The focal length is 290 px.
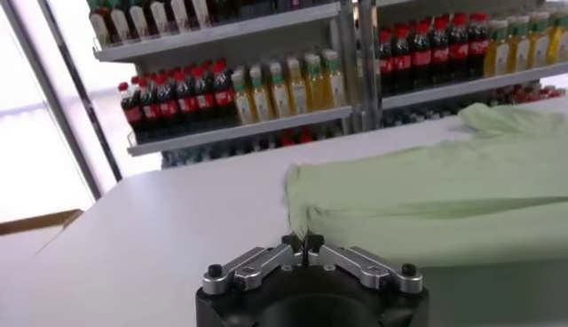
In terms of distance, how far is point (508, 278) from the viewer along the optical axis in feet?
0.834

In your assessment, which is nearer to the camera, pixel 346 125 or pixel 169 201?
pixel 169 201

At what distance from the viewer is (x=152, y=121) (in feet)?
3.682

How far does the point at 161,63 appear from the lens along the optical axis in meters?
1.354

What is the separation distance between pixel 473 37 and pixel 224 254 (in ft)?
3.914

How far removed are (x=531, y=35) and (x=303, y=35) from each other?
34.48 inches

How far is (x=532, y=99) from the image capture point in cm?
117.5

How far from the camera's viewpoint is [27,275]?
0.363m

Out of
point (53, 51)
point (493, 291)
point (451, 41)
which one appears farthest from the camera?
point (53, 51)

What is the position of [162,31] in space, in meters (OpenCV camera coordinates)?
(-0.437, -0.473, 1.031)

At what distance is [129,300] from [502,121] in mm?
621

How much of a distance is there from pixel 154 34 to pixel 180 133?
1.206 feet

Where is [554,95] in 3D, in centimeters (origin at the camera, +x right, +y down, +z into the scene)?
(106.0, -27.0, 113.6)

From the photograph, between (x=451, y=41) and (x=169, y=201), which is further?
(x=451, y=41)

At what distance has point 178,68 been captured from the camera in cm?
124.2

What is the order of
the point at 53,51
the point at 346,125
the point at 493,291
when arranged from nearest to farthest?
the point at 493,291 → the point at 346,125 → the point at 53,51

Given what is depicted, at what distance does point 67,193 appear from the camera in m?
1.937

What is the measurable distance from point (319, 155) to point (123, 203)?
0.360m

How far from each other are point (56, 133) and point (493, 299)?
2.223 meters

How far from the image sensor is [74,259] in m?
0.375

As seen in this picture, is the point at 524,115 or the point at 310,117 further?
the point at 310,117

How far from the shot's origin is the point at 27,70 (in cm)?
162.4

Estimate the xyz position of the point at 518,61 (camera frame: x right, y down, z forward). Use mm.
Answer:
(884, -387, 1090)
